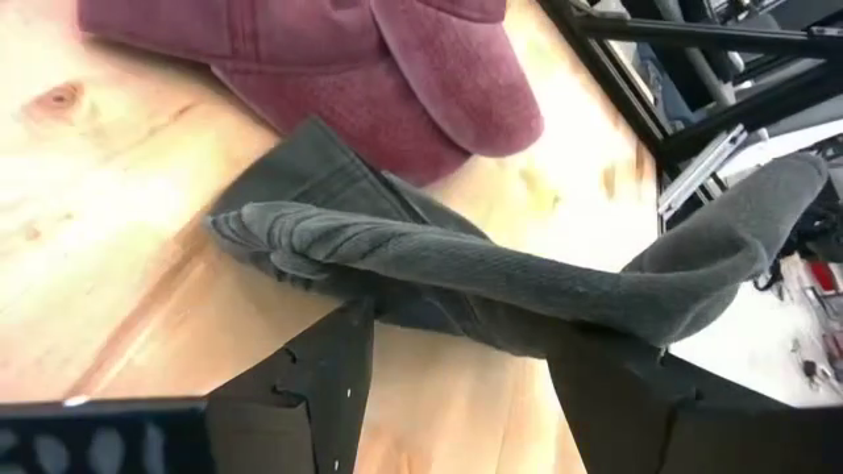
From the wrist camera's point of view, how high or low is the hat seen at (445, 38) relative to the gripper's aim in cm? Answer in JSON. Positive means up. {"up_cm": 7.8}
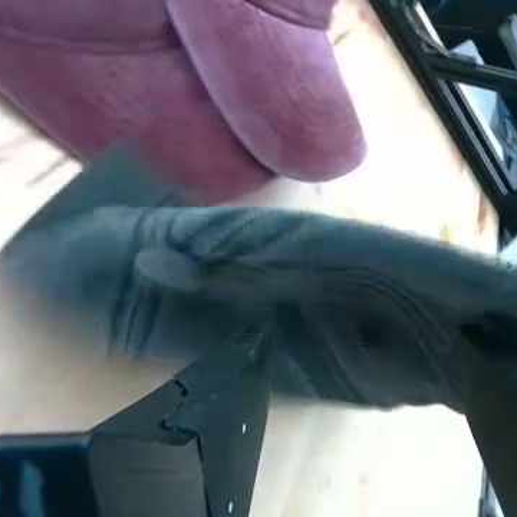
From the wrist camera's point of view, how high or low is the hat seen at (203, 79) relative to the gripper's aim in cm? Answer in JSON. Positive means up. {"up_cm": 6.1}
